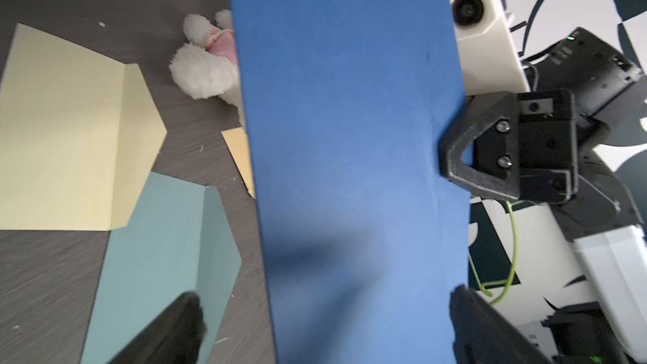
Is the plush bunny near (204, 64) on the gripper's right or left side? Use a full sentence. Relative to the gripper, the plush bunny near (204, 64) is on the left.
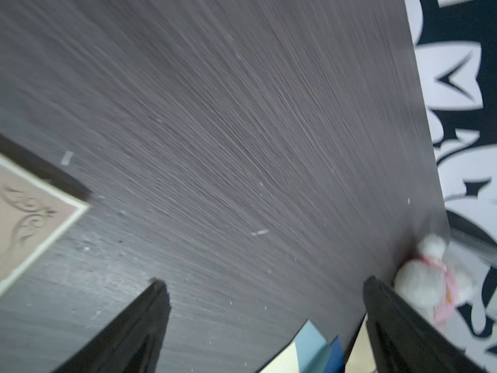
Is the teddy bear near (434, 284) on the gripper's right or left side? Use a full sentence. Relative to the gripper, the teddy bear near (434, 284) is on the right.
